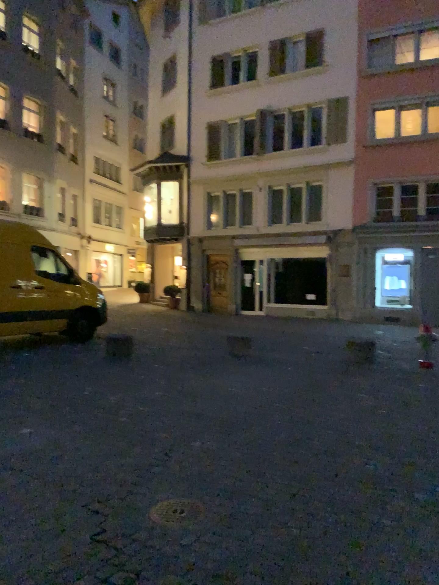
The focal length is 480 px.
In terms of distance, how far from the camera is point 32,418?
4512 mm

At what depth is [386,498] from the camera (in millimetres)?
2963

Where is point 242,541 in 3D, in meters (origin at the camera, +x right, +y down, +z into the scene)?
(0.12, 1.30, 2.46)

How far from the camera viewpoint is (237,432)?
427 cm

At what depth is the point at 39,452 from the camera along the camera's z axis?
3688 mm

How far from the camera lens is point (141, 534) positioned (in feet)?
8.24

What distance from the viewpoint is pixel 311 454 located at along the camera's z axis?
373 centimetres

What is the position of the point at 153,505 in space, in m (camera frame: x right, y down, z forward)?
(-0.38, 1.28, 2.84)

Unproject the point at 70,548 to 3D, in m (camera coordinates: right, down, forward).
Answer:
(-0.73, 1.30, 2.39)

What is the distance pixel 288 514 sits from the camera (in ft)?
9.02

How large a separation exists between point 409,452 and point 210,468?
1.61m

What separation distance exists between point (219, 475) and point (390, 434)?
5.96 feet

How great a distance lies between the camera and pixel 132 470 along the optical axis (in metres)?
3.34

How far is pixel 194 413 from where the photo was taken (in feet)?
15.9
